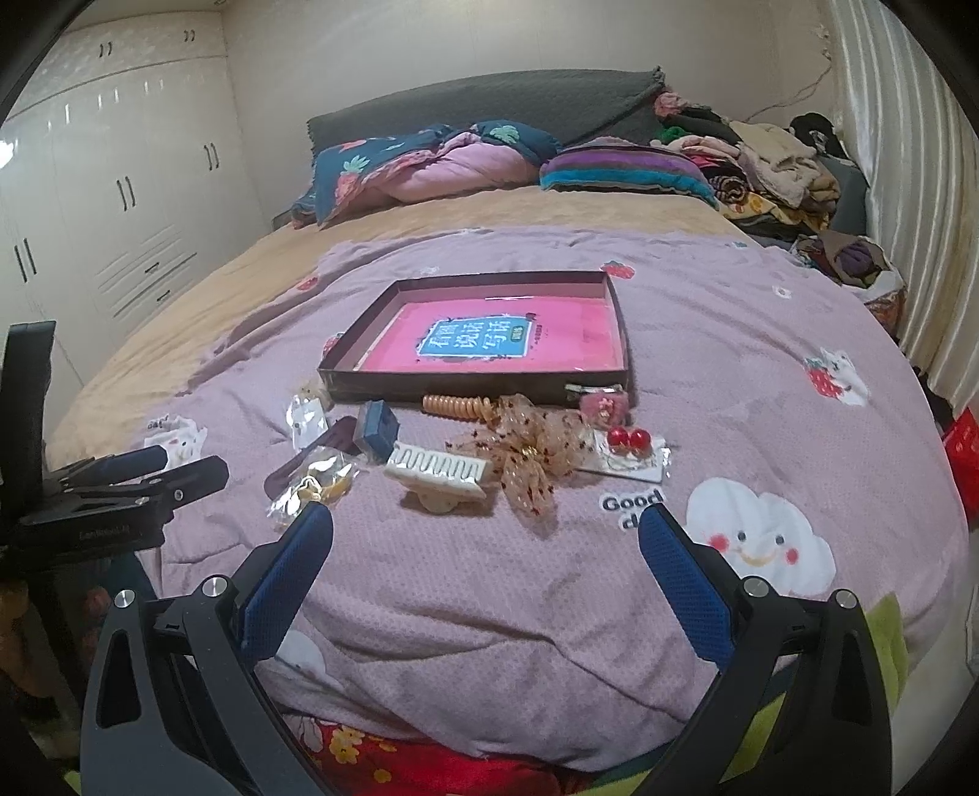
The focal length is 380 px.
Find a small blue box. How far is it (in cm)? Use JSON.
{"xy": [375, 435], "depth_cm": 29.4}
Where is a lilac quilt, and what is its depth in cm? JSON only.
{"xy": [484, 631], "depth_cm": 20.0}
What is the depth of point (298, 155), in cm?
201.4
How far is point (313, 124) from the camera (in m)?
1.763
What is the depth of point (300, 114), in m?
1.797
